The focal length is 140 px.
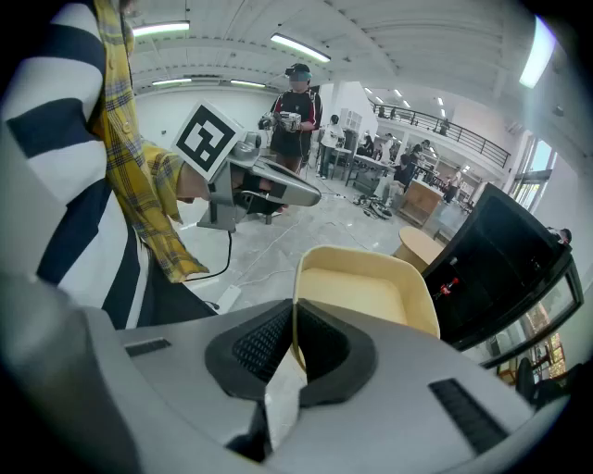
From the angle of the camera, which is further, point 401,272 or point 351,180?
point 351,180

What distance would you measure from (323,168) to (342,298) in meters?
3.686

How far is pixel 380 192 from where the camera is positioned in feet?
8.461

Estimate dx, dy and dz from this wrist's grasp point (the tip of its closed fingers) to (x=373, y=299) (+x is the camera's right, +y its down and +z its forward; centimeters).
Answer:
(9.7, 2.2, 3.7)

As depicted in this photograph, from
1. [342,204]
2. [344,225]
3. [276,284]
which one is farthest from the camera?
[342,204]

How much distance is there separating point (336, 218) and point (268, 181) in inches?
71.69

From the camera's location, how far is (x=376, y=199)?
249.5 centimetres

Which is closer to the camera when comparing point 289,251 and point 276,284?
point 276,284

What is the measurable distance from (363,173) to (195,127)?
3.608 m

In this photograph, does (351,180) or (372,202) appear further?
(351,180)

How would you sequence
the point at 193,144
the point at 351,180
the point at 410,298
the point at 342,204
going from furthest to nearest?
the point at 351,180
the point at 342,204
the point at 410,298
the point at 193,144

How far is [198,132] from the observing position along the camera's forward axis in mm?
100

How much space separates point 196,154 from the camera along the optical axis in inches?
4.32

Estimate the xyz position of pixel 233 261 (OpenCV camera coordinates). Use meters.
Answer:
(-0.512, 0.211, 1.055)

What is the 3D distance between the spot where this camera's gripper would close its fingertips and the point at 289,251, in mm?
1164

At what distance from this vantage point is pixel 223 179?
5.17 inches

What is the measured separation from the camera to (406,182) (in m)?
2.364

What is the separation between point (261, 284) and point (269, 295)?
0.101 meters

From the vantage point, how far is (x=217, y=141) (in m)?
0.107

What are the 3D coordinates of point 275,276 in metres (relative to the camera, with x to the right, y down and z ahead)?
(-0.162, 0.314, 1.035)

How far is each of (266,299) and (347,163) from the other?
3.553 meters

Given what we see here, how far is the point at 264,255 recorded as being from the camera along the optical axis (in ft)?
3.850

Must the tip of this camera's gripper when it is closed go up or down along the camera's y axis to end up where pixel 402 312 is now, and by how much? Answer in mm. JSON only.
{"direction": "down", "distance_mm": 44}

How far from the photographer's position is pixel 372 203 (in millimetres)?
2335

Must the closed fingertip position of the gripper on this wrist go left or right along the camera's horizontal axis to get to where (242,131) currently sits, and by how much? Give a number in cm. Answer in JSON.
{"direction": "left", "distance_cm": 4.3}

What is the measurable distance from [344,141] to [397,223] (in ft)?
8.117

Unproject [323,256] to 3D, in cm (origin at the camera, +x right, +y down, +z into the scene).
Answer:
(2.9, 2.3, 14.8)
